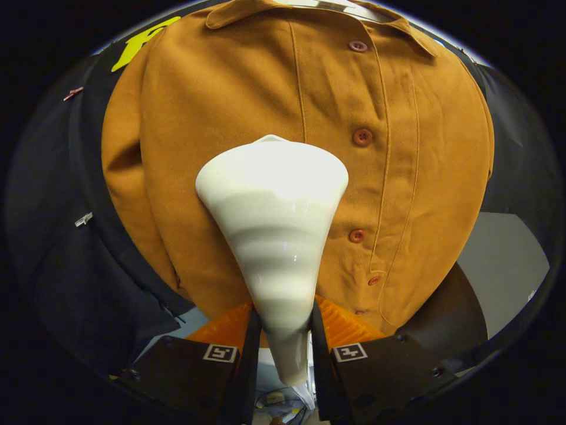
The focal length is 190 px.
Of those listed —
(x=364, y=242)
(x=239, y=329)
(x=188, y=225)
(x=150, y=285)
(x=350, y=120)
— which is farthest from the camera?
(x=150, y=285)

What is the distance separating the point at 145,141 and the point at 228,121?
6.8 cm

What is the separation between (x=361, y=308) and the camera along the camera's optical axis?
20.6 centimetres

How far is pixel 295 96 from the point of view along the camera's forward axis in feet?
0.35

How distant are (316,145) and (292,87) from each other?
0.05 metres

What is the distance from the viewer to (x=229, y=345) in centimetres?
6.9

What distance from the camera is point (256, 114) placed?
0.11 m

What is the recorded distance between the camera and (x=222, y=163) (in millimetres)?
114

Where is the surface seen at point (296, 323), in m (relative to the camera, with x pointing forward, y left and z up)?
(0.101, -0.008, -0.078)

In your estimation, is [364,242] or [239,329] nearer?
[239,329]

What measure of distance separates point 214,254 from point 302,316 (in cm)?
9.8

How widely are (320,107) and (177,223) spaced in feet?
0.48

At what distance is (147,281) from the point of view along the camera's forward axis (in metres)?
0.77

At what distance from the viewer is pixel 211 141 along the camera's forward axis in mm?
118

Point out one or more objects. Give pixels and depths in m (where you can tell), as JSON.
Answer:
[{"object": "brown-orange button-up shirt", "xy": [235, 118], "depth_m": 0.111}, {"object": "white garment steamer", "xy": [273, 224], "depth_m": 0.107}, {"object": "dark garment", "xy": [76, 260]}]

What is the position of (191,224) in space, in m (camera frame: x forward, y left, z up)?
(0.145, 0.074, -0.011)

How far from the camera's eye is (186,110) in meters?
0.10
